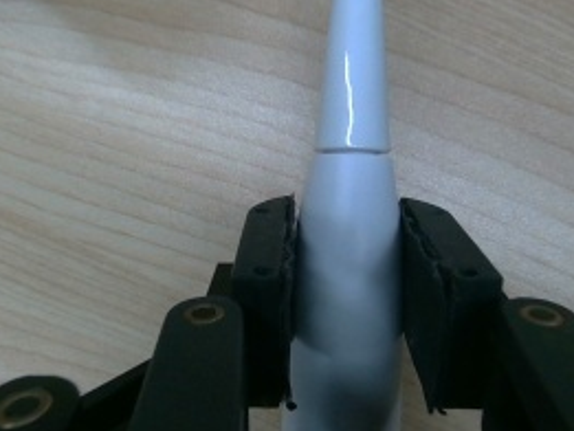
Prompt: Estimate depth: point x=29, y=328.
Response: The camera is 128 millimetres from point x=29, y=328.

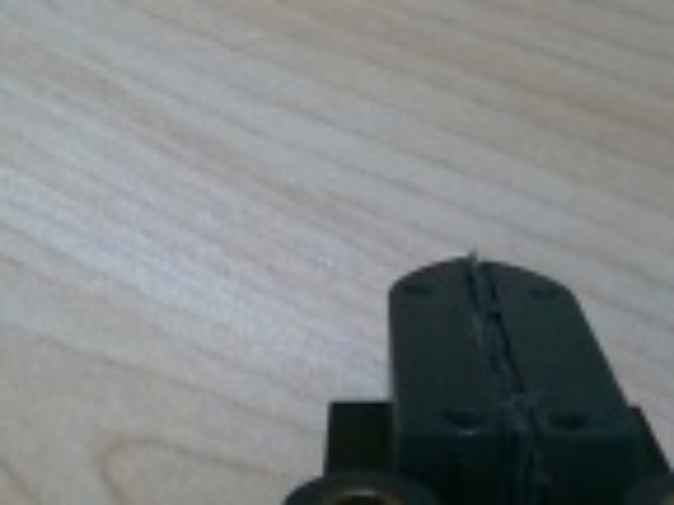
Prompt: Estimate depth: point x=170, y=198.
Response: The camera is 144 millimetres from point x=170, y=198.

